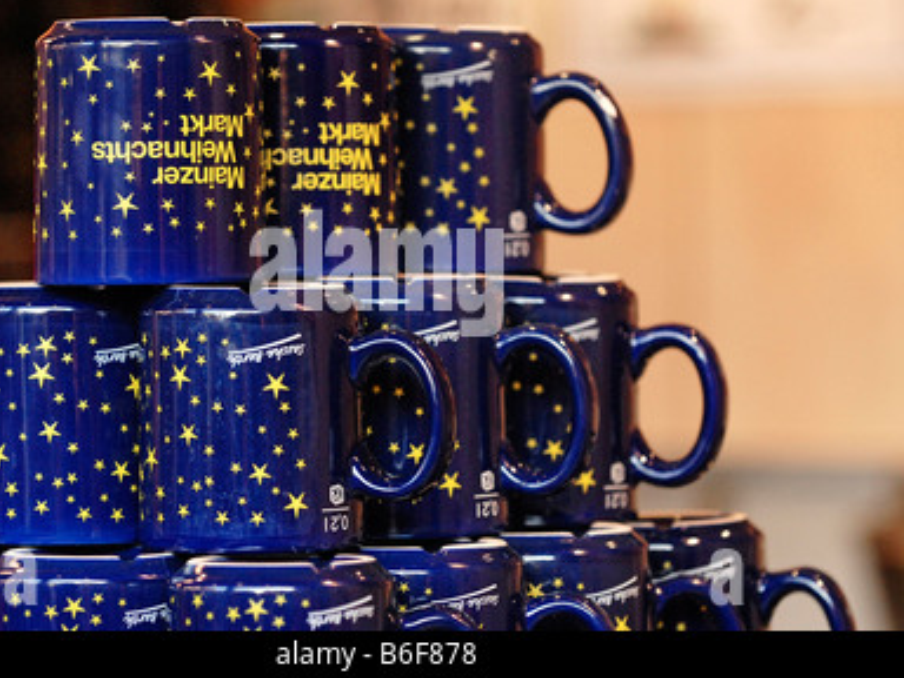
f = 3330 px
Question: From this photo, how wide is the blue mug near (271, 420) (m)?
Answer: 0.108 metres

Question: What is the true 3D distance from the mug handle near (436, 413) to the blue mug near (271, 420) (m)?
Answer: 0.058 metres

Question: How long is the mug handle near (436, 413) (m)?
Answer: 0.058 metres

